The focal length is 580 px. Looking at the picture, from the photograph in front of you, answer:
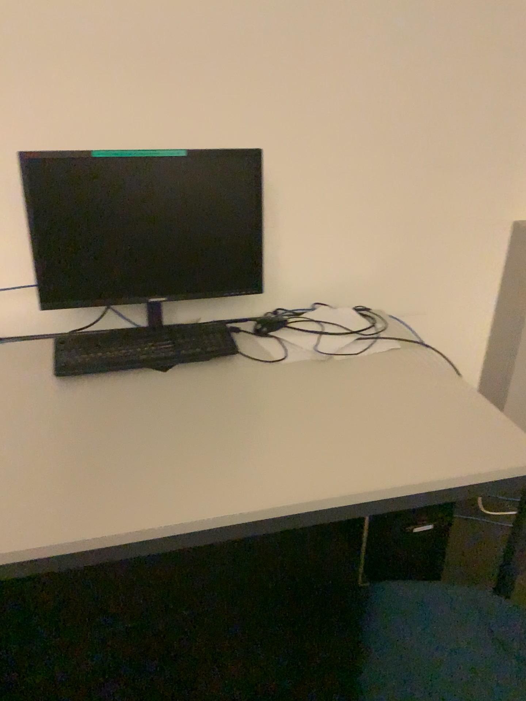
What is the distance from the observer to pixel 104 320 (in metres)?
1.76

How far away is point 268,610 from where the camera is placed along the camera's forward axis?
65.8 inches

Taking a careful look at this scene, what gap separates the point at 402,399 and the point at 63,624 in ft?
3.70

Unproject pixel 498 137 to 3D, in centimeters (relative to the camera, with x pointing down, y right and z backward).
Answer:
(-65, 74, -183)

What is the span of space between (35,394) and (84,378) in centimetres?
12

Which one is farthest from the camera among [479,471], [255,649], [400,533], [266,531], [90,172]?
[400,533]

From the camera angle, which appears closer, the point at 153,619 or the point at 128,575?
the point at 153,619

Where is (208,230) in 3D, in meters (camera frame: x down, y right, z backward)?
(-0.28, -0.13, -1.44)

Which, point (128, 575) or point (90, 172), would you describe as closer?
point (90, 172)

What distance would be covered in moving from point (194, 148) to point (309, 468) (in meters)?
0.93

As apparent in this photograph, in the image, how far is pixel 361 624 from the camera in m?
1.05

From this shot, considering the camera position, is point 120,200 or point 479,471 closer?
point 479,471

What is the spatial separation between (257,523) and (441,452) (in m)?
0.41

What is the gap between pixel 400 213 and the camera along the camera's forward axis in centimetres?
185

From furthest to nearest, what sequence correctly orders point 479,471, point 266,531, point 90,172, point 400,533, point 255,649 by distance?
point 400,533
point 255,649
point 90,172
point 479,471
point 266,531

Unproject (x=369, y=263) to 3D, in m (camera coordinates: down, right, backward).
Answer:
(-0.26, 0.35, -1.90)

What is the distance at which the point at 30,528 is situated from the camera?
3.17 ft

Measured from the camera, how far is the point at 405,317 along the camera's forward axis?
6.65 ft

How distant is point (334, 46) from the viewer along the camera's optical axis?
1579 millimetres

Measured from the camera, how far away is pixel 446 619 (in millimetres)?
1045

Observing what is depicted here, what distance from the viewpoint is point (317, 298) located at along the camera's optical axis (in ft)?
6.23

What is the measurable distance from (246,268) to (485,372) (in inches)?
44.5

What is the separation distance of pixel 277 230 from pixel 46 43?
0.77 meters
